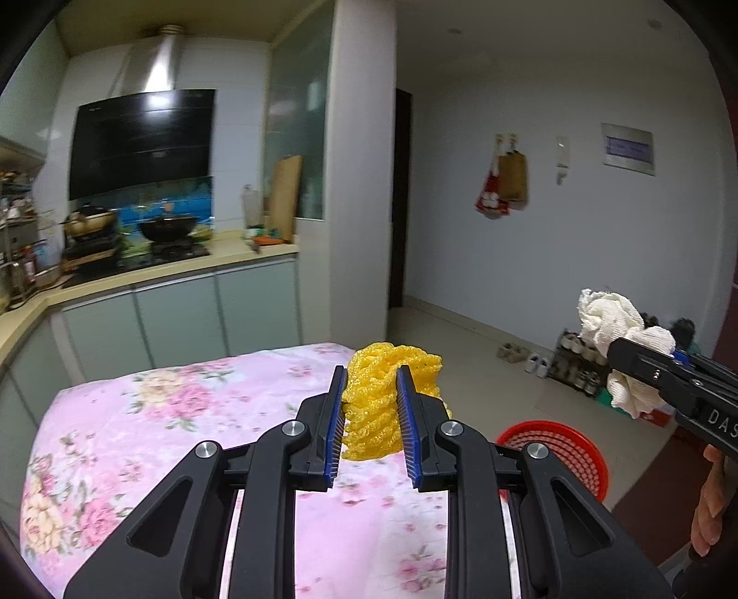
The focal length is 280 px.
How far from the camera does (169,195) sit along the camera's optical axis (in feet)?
3.923

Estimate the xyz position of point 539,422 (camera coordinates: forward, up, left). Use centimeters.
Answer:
(38.4, -19.5, -28.6)

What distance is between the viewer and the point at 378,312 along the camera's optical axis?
52.15 inches

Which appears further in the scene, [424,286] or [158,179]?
[424,286]

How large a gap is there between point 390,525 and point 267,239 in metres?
1.254

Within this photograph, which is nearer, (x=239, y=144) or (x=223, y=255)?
(x=223, y=255)

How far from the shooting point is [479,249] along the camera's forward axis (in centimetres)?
205.1

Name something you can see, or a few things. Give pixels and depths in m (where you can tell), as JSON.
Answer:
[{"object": "counter", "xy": [253, 258], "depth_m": 1.124}, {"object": "red basket", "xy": [578, 449], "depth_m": 0.333}, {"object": "yellow net", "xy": [385, 405]}]

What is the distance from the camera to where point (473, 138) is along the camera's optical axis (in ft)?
5.927

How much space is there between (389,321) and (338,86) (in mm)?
1825

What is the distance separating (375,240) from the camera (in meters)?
1.180

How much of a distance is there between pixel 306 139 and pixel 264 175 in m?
0.552

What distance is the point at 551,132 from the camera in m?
1.348

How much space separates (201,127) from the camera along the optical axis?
3.586 ft

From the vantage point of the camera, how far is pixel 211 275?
1.027 metres

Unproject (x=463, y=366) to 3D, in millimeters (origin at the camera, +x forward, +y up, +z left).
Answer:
(1747, -389, -617)

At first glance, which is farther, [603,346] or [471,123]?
[471,123]

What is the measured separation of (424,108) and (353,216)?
5.803ft
